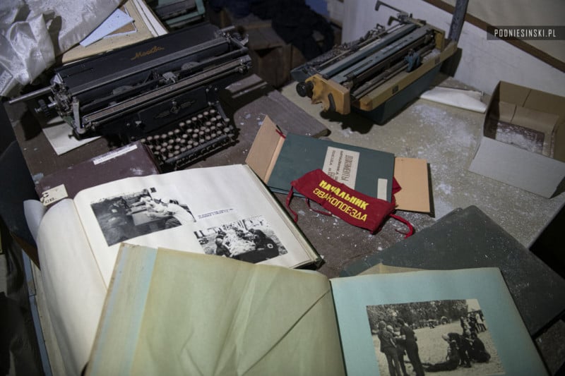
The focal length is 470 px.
1. From the camera, how far is the typewriter keyboard?
a. 106.8 centimeters
b. 48.6 centimeters
c. 234.4 centimeters
d. 514.6 centimeters
a.
2. what is distance of the black and white photograph seen at (138, 214) to the camera
a. 81.9 centimeters
b. 116.1 centimeters
a.
3. Length of the straight line joining pixel (51, 230) and the black and white photograph seen at (138, 214)?
a. 14.0 centimeters
b. 7.4 centimeters
a.
4. Of the two, the red cloth armband and pixel (51, 230), which one is farther back?
a. pixel (51, 230)
b. the red cloth armband
b.
5. How far away from the viewer does pixel (385, 132) sit?
a. 216.4 centimeters
b. 119.1 centimeters
b.
6. depth check: pixel (82, 253) vs pixel (510, 188), which is farther
a. pixel (82, 253)
b. pixel (510, 188)
b.
